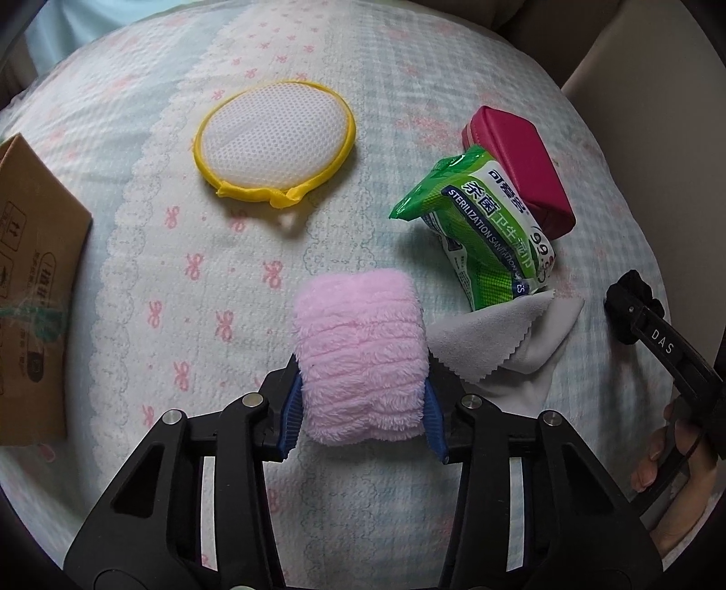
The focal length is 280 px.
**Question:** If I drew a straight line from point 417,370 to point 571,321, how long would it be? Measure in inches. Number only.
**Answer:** 5.1

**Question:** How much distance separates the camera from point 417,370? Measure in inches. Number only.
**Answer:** 3.7

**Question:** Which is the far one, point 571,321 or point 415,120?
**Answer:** point 415,120

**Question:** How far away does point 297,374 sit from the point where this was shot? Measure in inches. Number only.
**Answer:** 3.8

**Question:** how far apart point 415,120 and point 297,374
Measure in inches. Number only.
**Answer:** 8.1

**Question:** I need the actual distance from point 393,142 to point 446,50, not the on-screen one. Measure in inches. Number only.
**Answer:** 9.2

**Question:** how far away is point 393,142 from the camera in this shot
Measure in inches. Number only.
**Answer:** 7.4

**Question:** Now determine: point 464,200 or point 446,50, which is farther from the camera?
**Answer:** point 446,50

